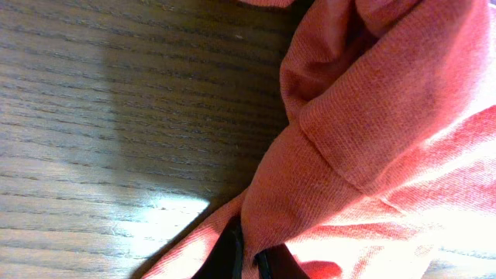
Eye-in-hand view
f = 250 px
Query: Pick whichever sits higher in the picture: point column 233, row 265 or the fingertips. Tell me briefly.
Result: The fingertips are higher in the picture.
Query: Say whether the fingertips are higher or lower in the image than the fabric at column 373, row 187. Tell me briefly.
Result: The fingertips are lower in the image.
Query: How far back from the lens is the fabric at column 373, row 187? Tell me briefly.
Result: About 3.3 inches from the camera.
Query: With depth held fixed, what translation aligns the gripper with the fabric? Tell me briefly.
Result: Shift 1.6 inches right and 0.9 inches up.
